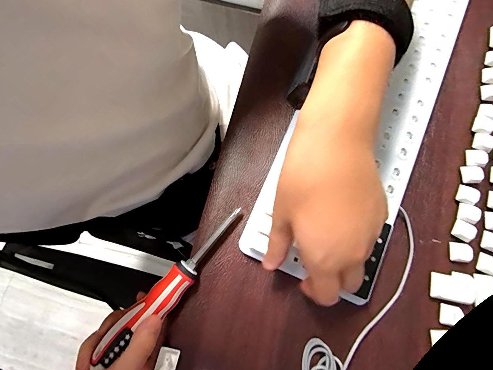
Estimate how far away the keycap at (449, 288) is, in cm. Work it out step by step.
Endpoints: (430, 284), (475, 290)
Actual size ~ 4.4 cm
Apparent size = sqrt((475 - 430)**2 + (290 - 284)**2) = 45 px
Focal length ~ 270 px
Distance from the camera = focal length * actual size / apparent size = 270 * 4.4 / 45 = 26.4 cm
